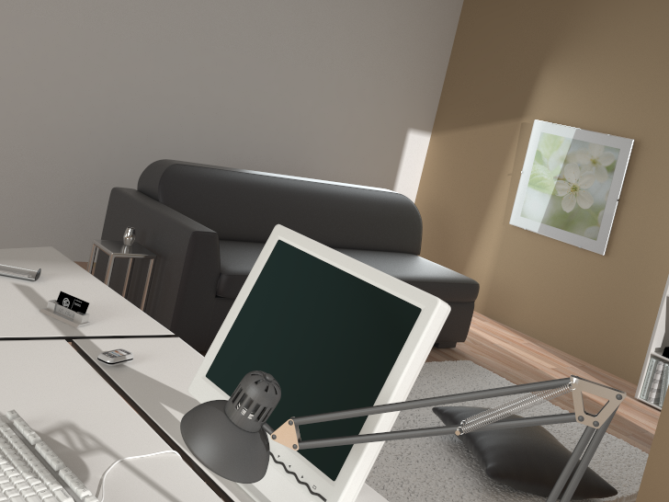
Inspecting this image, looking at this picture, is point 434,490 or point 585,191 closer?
point 434,490

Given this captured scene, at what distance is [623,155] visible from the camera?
18.3ft

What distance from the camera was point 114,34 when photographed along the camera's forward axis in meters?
4.87

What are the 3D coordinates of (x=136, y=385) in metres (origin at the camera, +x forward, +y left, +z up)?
(1.80, 0.44, -0.29)

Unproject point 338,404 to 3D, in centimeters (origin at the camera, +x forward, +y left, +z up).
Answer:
(139, -1, -25)

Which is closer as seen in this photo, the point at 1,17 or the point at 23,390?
the point at 23,390

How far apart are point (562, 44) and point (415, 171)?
1620mm

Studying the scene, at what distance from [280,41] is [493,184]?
2.04 m

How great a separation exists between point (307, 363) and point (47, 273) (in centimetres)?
127

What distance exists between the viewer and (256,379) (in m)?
1.11

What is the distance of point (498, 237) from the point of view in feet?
20.9

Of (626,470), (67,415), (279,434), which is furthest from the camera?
(626,470)

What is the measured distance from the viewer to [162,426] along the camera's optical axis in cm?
164

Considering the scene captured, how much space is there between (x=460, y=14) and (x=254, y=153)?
7.50 ft

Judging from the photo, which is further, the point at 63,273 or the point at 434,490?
the point at 434,490

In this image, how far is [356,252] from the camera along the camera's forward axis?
16.8ft

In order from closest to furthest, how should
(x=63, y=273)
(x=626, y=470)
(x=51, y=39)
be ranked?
(x=63, y=273) < (x=626, y=470) < (x=51, y=39)

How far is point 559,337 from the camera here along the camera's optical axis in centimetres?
596

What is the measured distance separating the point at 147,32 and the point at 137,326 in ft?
10.9

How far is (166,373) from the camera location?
1.90 metres

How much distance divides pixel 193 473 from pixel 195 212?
3.04 metres

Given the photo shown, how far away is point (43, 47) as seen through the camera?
15.2 feet

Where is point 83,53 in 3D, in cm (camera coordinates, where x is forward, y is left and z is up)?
(479, 154, 120)
